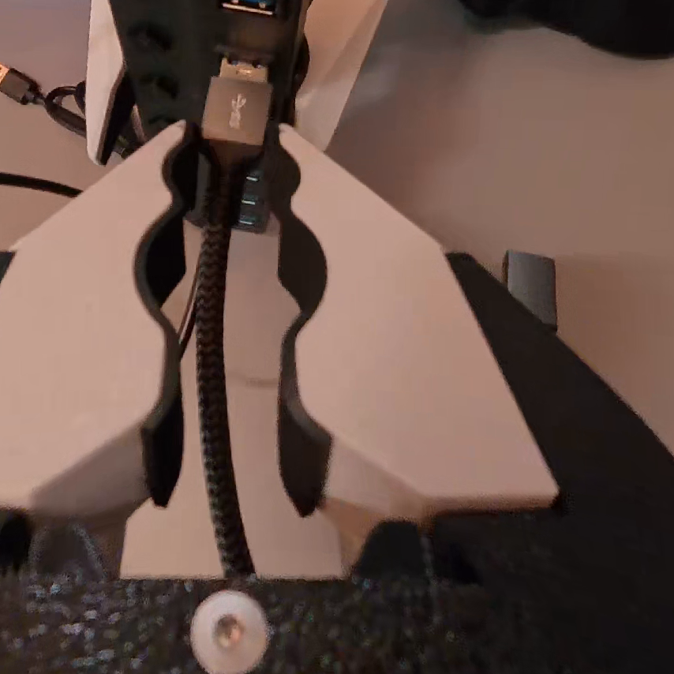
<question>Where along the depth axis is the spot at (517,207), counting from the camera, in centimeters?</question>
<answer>32 cm</answer>
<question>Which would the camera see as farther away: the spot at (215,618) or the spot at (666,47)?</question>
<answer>the spot at (666,47)</answer>
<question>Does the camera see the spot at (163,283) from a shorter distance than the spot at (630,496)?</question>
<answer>no</answer>
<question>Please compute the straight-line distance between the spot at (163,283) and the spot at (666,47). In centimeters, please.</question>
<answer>32 cm</answer>
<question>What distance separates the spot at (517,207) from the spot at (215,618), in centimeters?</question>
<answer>30 cm</answer>
